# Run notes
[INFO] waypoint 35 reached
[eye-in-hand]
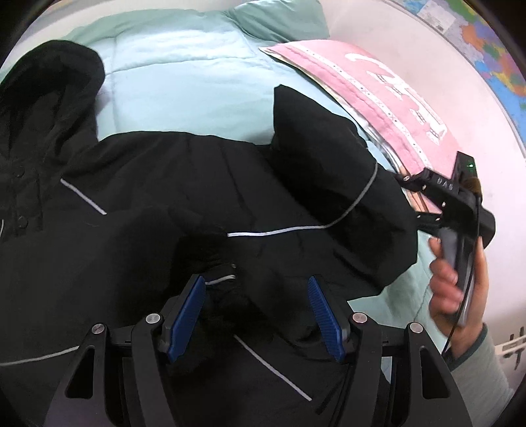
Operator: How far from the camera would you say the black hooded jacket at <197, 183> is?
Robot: 7.9 in.
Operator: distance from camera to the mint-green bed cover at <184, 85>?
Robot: 11.0 in.
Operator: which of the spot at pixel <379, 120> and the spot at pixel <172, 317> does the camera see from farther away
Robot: The spot at pixel <379, 120>.
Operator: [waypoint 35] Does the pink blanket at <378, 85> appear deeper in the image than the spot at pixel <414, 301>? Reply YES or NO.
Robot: YES.
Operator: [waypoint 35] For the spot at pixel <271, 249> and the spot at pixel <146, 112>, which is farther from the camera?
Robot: The spot at pixel <146, 112>.
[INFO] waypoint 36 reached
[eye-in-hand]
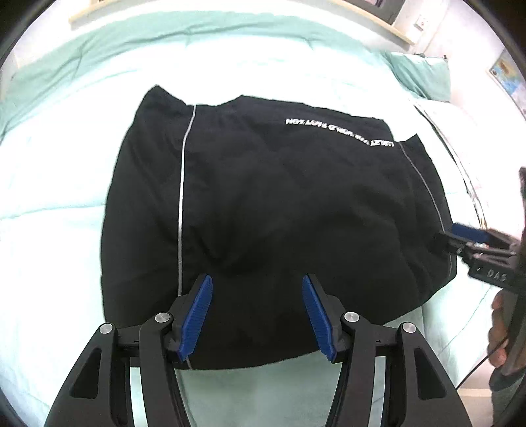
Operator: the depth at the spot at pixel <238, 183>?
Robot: 6.8 in.
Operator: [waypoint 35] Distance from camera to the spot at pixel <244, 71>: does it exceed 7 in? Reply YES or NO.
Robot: YES.
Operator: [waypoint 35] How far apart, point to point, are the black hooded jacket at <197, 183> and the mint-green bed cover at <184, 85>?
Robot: 8.8 in.
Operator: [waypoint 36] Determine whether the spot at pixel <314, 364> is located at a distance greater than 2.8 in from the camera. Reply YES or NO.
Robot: YES.
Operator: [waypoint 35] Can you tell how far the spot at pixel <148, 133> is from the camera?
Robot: 8.0 in.
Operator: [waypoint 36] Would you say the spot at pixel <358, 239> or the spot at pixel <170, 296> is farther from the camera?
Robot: The spot at pixel <358, 239>.
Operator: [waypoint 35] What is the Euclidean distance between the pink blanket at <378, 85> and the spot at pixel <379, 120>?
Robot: 4.4 in.
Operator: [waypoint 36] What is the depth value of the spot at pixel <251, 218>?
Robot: 6.5 in.
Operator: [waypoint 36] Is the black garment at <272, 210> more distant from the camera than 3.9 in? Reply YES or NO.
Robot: YES.
